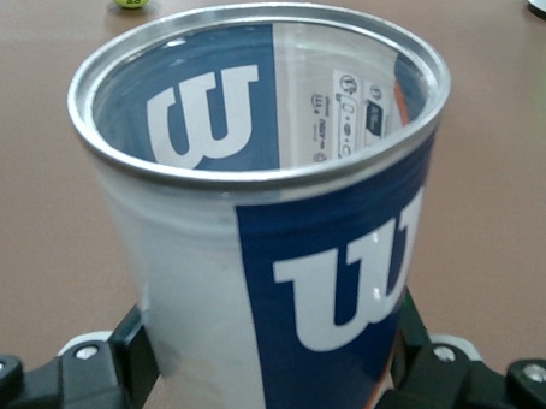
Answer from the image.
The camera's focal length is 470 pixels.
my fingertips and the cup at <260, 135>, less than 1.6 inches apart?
no
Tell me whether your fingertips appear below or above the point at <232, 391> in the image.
above
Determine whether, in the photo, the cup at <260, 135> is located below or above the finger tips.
above
